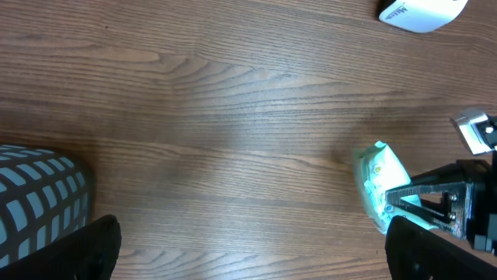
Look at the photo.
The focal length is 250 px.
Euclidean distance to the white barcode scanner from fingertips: 0.39 meters
